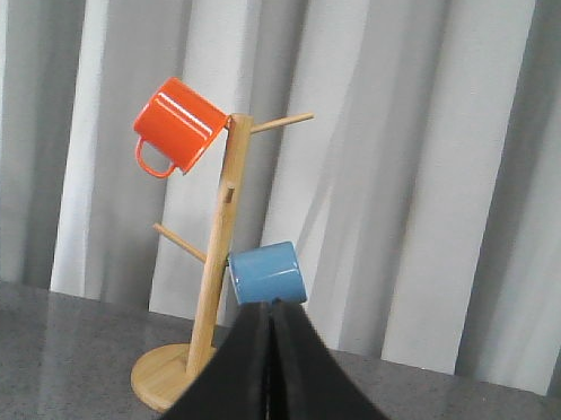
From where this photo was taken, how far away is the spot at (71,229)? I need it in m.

0.727

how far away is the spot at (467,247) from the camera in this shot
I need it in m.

0.682

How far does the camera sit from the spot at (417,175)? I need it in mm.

685

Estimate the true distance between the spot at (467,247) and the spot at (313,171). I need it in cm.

20.9

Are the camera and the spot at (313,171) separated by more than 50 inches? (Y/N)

N

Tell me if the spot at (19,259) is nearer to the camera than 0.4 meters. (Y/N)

N

